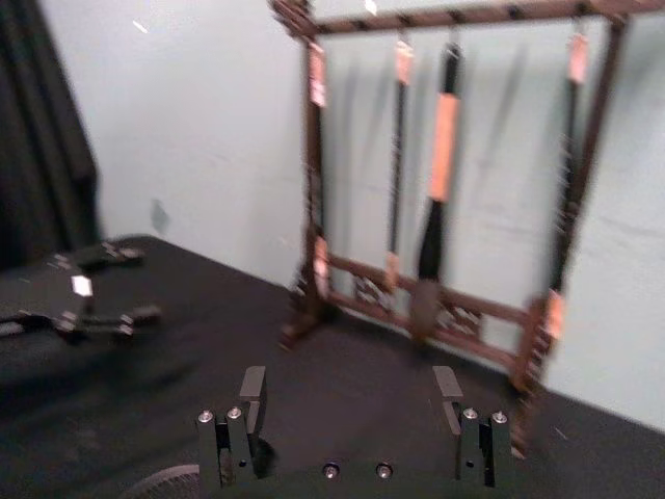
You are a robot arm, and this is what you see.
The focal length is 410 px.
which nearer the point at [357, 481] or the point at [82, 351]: the point at [357, 481]
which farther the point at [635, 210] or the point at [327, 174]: the point at [327, 174]
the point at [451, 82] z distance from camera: 30.6 cm
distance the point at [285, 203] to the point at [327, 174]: 9.5 cm
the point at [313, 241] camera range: 44.5 cm
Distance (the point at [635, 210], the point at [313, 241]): 28.8 cm
